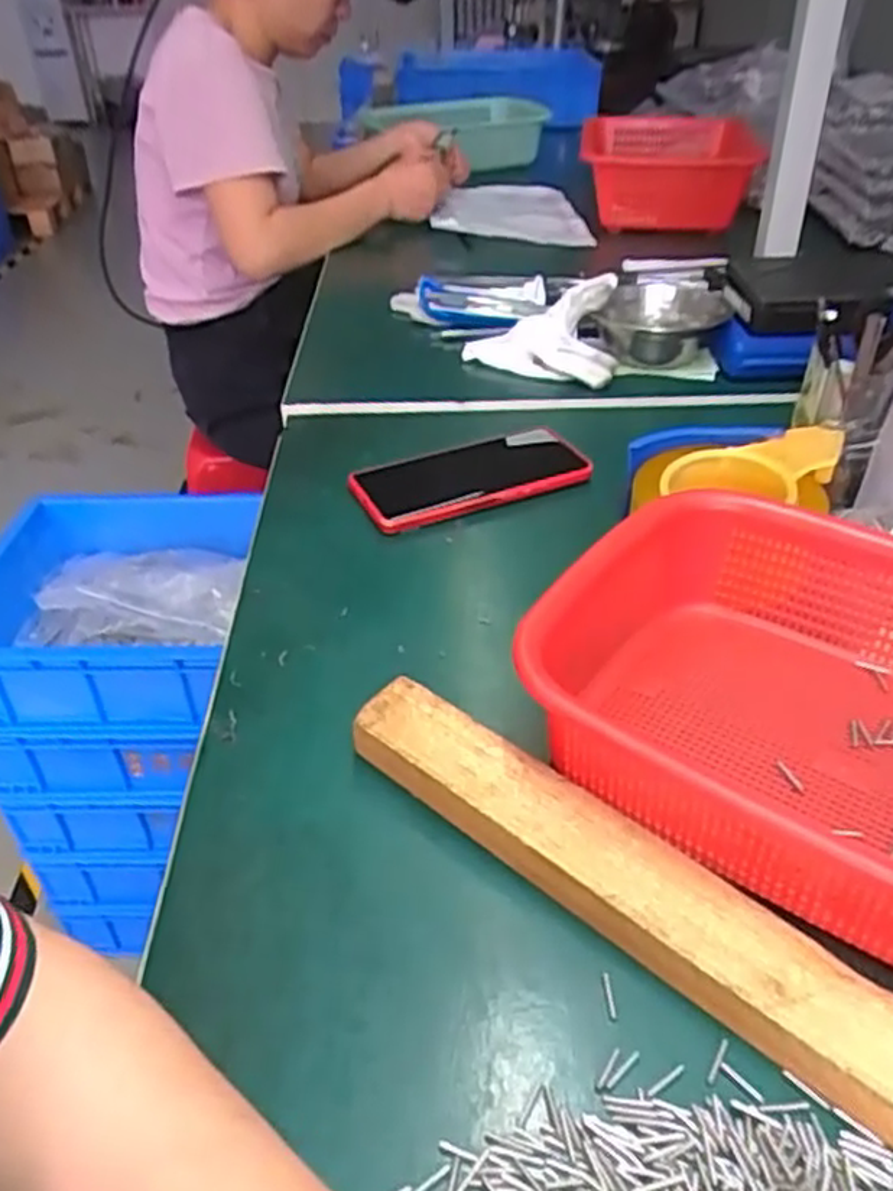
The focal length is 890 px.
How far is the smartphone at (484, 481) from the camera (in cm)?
65.0
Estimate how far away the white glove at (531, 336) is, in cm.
81.1
